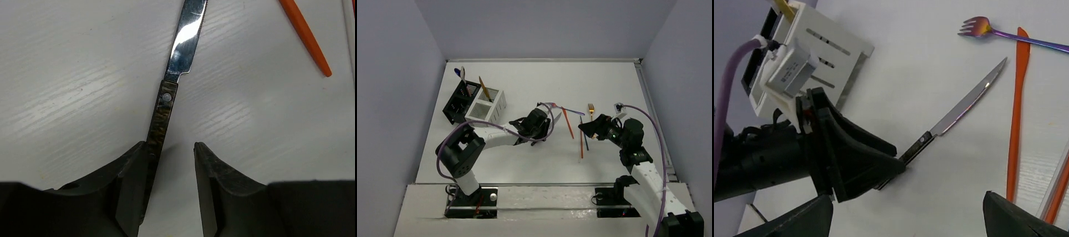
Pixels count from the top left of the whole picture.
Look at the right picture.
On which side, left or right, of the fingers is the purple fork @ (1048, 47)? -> To grasp the purple fork @ (1048, 47), the jaws have to slide right.
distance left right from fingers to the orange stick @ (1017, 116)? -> Measured left/right from the fingertips, the orange stick @ (1017, 116) sits 102 mm right.
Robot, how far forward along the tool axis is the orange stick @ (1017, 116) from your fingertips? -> For the fingertips to be even with the orange stick @ (1017, 116), the arm must advance 131 mm.
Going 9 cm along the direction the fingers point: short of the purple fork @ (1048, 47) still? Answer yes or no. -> yes
